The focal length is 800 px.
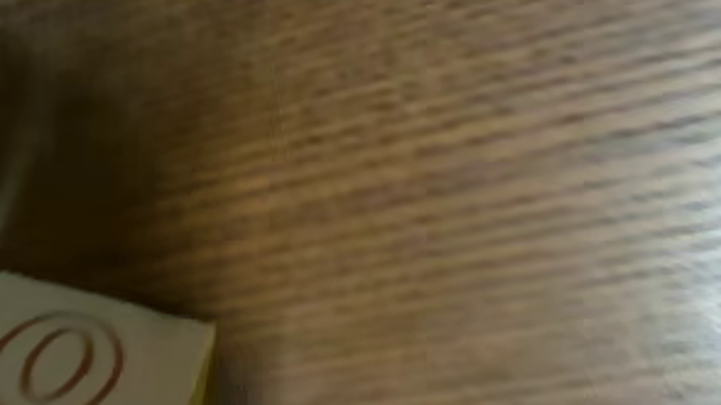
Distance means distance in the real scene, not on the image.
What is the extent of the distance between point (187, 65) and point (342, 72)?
0.02 m

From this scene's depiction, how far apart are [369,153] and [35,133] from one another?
3.8 cm

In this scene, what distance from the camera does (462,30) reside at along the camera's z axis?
0.273ft

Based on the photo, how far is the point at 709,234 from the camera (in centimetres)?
9.1

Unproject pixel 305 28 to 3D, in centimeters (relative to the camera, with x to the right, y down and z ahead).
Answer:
(-0.6, -1.8, 8.4)

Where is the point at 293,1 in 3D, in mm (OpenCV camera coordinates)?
(-7, -20, 83)

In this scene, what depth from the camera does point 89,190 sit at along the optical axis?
3.64 inches

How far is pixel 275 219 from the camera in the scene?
0.09m

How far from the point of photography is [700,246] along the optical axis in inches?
3.62

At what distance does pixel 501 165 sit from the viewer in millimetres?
89

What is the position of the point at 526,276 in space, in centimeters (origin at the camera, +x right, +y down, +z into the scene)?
(1.9, 0.9, 9.5)

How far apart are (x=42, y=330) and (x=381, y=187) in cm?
4.2

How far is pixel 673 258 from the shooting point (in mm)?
93

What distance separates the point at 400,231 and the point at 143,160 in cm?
3.1

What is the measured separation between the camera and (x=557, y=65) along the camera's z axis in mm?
84

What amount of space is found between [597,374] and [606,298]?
1.1 centimetres

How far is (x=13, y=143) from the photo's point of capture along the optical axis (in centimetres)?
9.0

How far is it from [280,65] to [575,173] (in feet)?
0.11
